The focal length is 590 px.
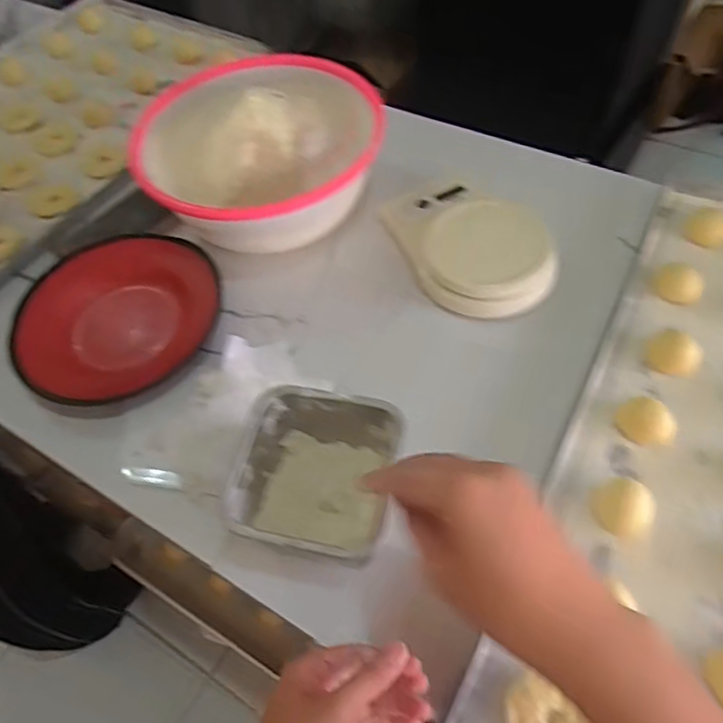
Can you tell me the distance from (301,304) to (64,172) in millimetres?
415

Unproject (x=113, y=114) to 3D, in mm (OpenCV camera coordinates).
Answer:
(-354, -353, 836)

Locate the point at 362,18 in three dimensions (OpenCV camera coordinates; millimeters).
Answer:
(3, -928, 1583)

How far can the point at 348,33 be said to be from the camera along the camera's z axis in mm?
1621

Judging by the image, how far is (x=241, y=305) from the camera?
60.1 centimetres

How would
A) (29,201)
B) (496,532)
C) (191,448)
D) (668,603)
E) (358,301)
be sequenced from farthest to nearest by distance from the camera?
(29,201) > (358,301) > (191,448) > (668,603) > (496,532)

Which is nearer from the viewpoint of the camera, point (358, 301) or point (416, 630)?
point (416, 630)

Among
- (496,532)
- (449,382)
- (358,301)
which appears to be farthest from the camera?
(358,301)

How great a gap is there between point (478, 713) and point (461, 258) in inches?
15.10

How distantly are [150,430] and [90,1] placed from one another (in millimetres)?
802

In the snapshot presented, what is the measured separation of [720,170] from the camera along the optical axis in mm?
1881

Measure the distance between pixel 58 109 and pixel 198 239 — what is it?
357 millimetres

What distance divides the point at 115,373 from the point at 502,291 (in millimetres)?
383

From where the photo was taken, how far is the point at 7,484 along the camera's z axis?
889 mm

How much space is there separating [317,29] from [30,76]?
3.466 feet

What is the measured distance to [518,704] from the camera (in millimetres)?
396

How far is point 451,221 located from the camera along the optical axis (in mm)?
596

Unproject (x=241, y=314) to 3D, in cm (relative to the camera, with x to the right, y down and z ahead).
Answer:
(-12.3, -4.8, 59.8)

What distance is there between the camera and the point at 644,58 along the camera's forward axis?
1.35 metres

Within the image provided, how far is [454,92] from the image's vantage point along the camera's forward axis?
1.50 m

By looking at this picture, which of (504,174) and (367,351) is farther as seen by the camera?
(504,174)

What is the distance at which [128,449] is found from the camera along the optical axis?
1.752 ft

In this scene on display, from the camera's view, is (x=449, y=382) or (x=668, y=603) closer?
(x=668, y=603)
